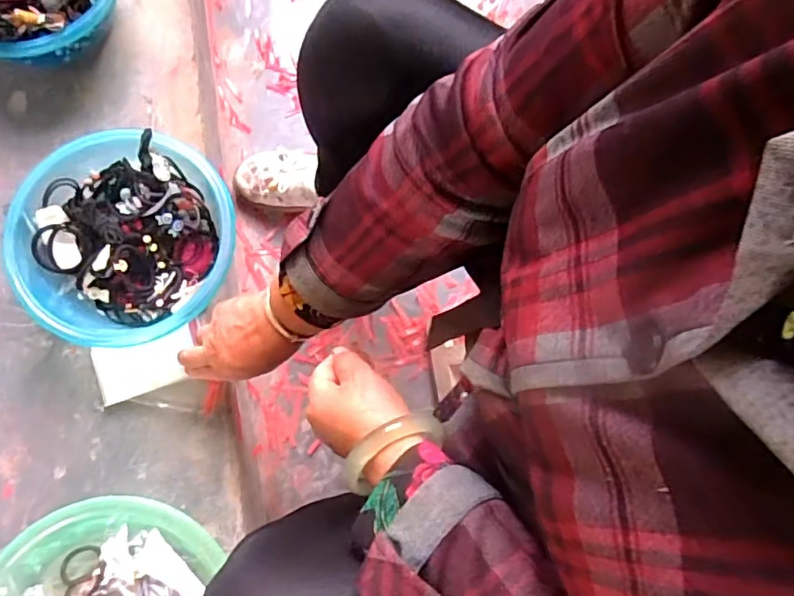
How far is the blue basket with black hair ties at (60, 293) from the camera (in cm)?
60.6
